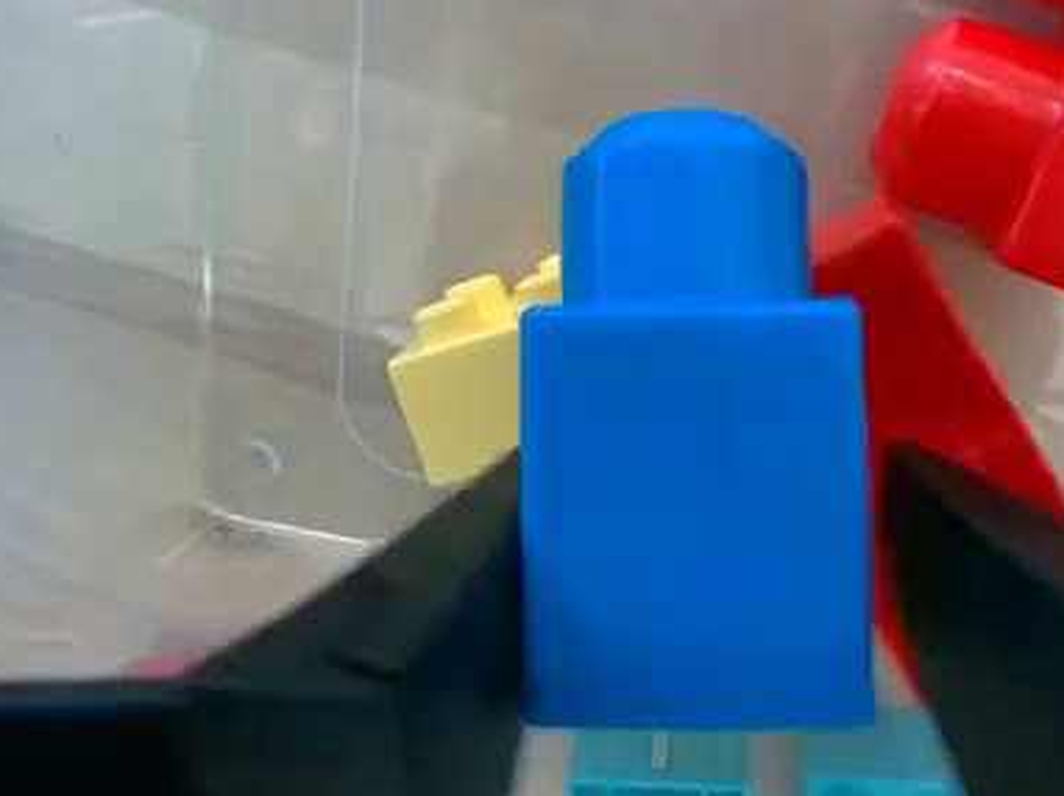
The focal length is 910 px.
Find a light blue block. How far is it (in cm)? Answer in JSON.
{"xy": [661, 791], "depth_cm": 15.7}
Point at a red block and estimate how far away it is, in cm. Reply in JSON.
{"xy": [1051, 140], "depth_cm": 11.5}
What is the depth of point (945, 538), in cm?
8.6
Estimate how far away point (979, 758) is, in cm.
8.1
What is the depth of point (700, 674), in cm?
8.2
